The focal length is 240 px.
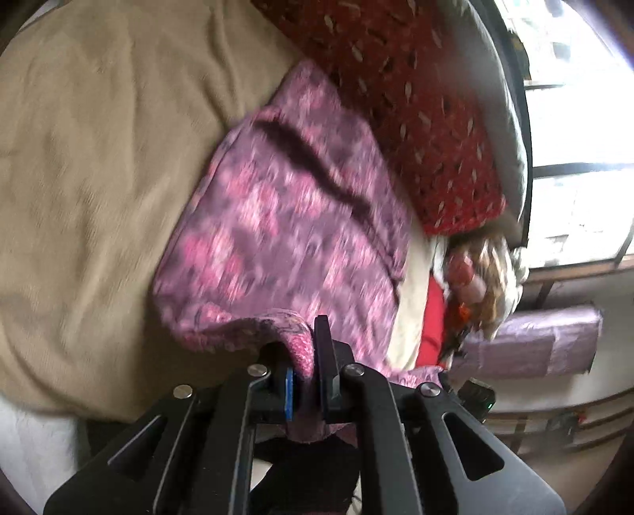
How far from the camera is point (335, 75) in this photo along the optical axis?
0.416m

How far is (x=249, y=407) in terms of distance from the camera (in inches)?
2.41

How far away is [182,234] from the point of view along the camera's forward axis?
0.153 m

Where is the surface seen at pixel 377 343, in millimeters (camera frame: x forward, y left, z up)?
(372, -112, -136)

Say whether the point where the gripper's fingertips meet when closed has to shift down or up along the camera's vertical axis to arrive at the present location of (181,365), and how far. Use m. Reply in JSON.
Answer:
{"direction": "down", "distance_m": 0.042}

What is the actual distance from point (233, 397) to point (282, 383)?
0.019m

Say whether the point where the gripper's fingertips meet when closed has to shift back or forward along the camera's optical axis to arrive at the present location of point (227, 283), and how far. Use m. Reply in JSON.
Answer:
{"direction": "forward", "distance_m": 0.049}

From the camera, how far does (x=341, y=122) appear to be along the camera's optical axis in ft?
1.113

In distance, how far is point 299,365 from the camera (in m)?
0.085

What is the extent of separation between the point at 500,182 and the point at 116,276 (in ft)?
2.609

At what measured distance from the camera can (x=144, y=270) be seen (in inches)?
5.25

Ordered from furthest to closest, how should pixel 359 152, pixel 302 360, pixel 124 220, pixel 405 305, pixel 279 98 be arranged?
pixel 405 305 > pixel 359 152 > pixel 279 98 > pixel 124 220 > pixel 302 360

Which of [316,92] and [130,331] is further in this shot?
[316,92]

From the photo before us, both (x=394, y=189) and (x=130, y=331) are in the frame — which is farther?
(x=394, y=189)

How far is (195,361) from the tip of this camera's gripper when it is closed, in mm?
98

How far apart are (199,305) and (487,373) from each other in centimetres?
241.6

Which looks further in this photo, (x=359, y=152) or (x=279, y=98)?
(x=359, y=152)

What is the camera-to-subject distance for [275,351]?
9.3cm

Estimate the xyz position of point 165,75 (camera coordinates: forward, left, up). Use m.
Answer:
(0.135, 0.121, 0.155)

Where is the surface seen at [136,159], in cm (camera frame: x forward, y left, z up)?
(12.7, 11.8, 6.9)

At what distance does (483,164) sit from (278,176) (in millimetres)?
571

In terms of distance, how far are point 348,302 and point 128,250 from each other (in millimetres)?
248

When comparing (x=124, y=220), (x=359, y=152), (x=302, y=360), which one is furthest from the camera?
(x=359, y=152)

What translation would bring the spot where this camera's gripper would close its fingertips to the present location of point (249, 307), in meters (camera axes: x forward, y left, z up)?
(0.063, 0.048, -0.004)

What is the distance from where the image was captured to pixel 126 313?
0.123 m

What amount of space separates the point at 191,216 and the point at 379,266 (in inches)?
12.06

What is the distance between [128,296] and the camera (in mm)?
125
